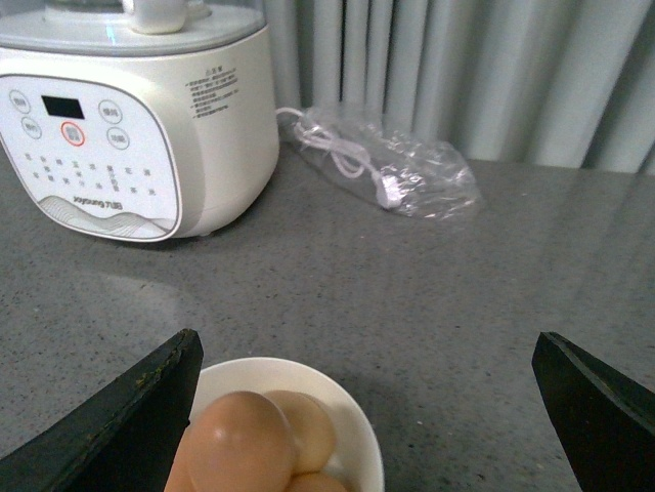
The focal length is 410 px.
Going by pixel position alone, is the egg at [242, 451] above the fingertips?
no
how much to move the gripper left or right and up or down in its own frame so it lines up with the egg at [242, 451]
left 4.0 centimeters and down 6.9 centimeters
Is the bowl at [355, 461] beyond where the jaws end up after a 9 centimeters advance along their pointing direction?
no
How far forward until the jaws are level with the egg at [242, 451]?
1.6 centimeters
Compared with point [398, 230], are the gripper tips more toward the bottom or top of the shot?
bottom
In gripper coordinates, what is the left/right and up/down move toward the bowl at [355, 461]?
right 0.5 centimeters and down 11.2 centimeters
